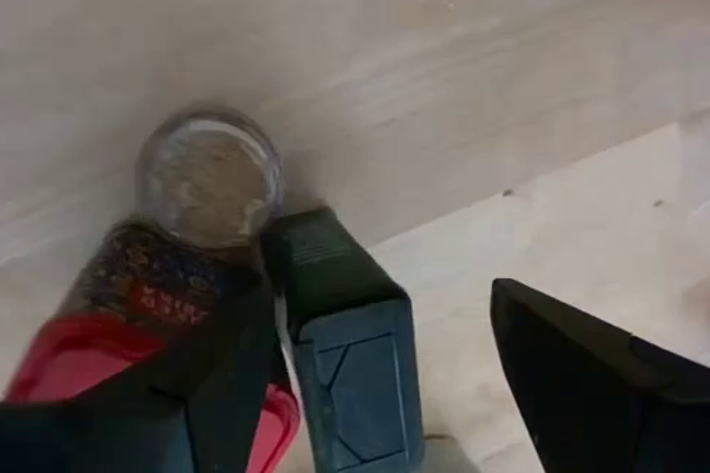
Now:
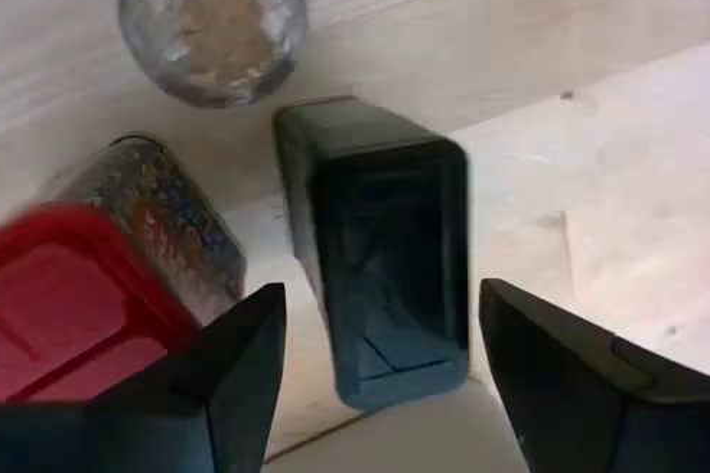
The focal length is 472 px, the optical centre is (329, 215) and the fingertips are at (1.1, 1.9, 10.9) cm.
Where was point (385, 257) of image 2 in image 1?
[350, 373]
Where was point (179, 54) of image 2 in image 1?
[178, 215]
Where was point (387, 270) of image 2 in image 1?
[352, 385]
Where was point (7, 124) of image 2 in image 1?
[30, 247]
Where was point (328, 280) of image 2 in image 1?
[306, 398]
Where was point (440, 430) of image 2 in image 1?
out of view
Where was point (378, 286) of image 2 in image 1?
[346, 398]
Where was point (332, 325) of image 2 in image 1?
[312, 432]
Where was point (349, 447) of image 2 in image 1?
out of view
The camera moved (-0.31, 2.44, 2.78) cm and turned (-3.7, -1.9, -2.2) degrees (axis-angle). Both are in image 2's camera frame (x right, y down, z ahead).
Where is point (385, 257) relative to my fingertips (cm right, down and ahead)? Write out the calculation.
Same point in image 1: (350, 373)
Lens distortion: small
Corrected for the turn = (350, 373) rotated by (3.7, 1.9, 2.2) degrees = (360, 341)
Shift in y = 341 − 257 = 84 px
Pixels from centre = 341 − 215 = 126 px
Depth = (focal length × move down − pixels from centre × move ahead) / shift = (472 × 2.44 − 126 × 2.78) / 84 = (1151.68 − 350.28) / 84 = 801.4 / 84 = 9.5 cm
Right of the camera = (x − centre x) × depth / focal length = (385 − 329) × 9.5 / 472 = 1.1 cm
Down from the camera = (y − centre y) × depth / focal length = (257 − 215) × 9.5 / 472 = 0.8 cm
Offset = (right, down, depth) − fingertips = (1.1, 0.8, 9.5) − (1.1, 1.9, 10.9) = (0.0, -1.1, -1.4) cm
Would the fingertips close on that exact spot? maybe
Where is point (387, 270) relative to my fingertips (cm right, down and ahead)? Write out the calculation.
Same point in image 1: (352, 385)
Lens distortion: small
Corrected for the turn = (352, 385) rotated by (3.7, 1.9, 2.2) degrees = (361, 353)
Shift in y = 353 − 270 = 83 px
Pixels from centre = 353 − 215 = 138 px
Depth = (focal length × move down − pixels from centre × move ahead) / shift = (472 × 2.44 − 138 × 2.78) / 83 = (1151.68 − 383.64) / 83 = 768.04 / 83 = 9.3 cm
Right of the camera = (x − centre x) × depth / focal length = (387 − 329) × 9.3 / 472 = 1.1 cm
Down from the camera = (y − centre y) × depth / focal length = (270 − 215) × 9.3 / 472 = 1.1 cm
Offset = (right, down, depth) − fingertips = (1.1, 1.1, 9.3) − (1.1, 1.9, 10.9) = (0.0, -0.8, -1.6) cm
Would the fingertips close on that exact spot? maybe
